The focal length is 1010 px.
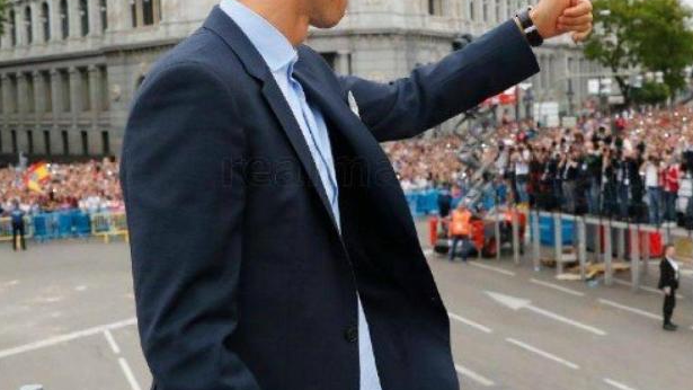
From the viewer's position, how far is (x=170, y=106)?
1973mm

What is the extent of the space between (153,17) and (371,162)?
59.1m

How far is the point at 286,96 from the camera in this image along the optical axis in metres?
2.23

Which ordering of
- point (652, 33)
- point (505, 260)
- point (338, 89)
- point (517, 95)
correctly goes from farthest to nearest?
point (652, 33), point (517, 95), point (505, 260), point (338, 89)

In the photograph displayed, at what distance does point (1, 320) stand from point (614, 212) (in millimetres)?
14423

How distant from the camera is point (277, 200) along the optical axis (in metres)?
2.08

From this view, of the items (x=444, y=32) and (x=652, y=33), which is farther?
(x=652, y=33)

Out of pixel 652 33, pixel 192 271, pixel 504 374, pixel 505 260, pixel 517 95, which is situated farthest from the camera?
pixel 652 33

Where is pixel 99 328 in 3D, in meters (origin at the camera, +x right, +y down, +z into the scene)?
(-5.03, 2.72, 20.66)

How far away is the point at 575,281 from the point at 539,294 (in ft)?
7.63

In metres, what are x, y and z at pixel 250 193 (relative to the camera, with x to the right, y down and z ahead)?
(-0.20, 0.00, 2.06)

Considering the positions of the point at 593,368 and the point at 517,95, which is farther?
the point at 517,95

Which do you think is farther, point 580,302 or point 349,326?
point 580,302

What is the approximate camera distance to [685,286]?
78.8 ft

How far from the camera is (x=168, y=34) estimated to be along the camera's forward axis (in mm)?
57608

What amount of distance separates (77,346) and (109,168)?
2492 centimetres

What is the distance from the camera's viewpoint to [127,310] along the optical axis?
22660 mm

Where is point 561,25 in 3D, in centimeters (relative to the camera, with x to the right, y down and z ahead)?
(58, -46, 273)

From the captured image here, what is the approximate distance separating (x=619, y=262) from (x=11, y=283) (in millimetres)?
15950

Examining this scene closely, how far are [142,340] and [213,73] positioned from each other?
55 cm

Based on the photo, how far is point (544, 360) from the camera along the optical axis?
57.1 ft

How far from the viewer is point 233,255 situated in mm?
1997

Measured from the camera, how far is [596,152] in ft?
83.1
